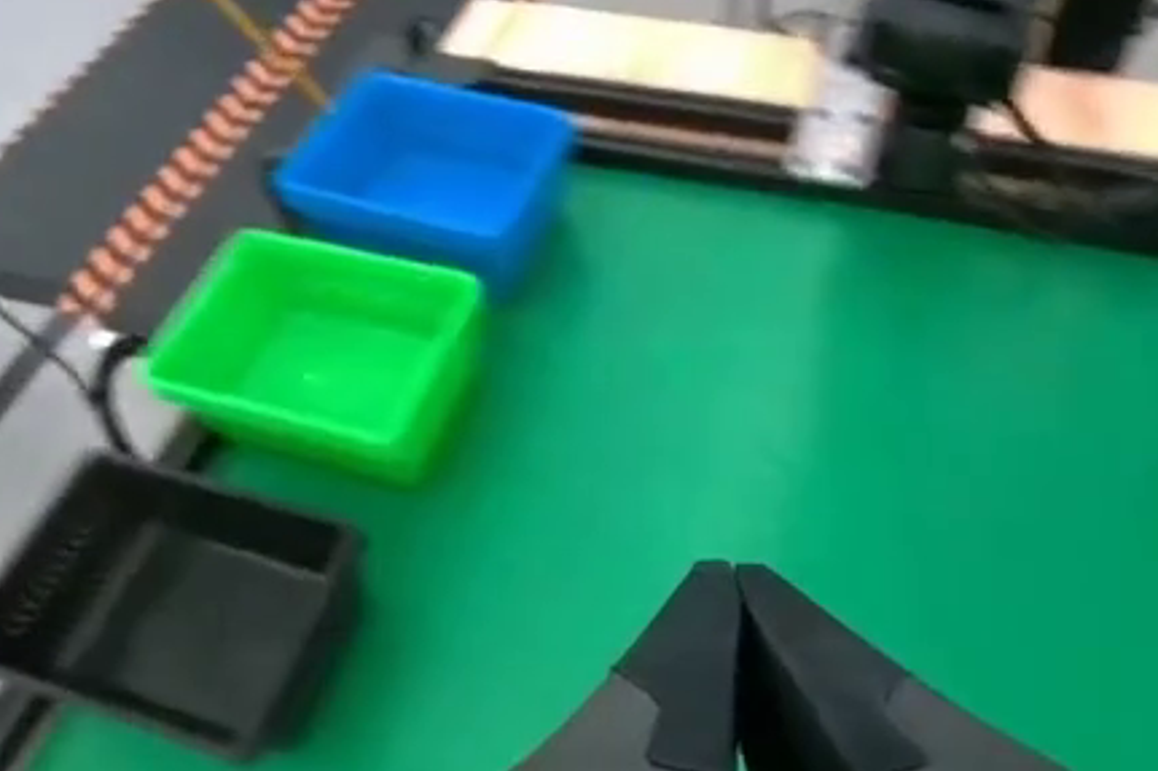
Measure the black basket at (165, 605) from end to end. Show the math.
Actual size ~ 15.8 cm
Endpoints: (20, 551), (331, 654)
Size in the image = sqrt((331 - 20)**2 + (654 - 551)**2) = 328 px
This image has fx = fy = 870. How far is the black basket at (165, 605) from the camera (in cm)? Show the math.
Distance from the camera = focal length * actual size / size in the image = 870 * 15.8 / 328 = 41.9 cm
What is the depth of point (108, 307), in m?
1.737
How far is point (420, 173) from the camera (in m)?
0.607
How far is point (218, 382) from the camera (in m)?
0.494
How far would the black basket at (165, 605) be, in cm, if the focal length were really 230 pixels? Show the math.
Distance from the camera = focal length * actual size / size in the image = 230 * 15.8 / 328 = 11.1 cm
